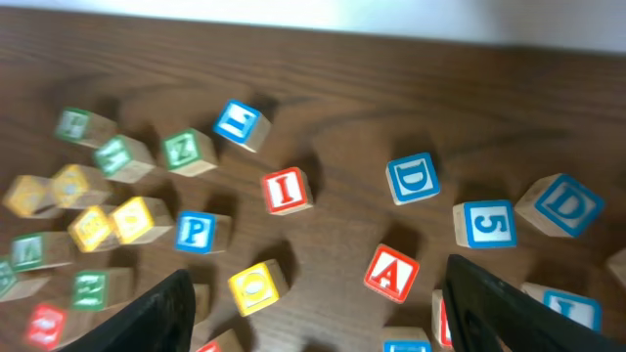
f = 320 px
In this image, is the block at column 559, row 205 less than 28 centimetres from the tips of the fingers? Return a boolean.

true

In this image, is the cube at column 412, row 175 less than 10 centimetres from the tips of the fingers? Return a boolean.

false

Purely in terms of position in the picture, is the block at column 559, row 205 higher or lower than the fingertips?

higher

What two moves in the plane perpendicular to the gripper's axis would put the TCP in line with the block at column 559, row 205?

16.0 centimetres to the right; 3.1 centimetres down

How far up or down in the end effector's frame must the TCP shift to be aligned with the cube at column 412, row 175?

2.2 centimetres down

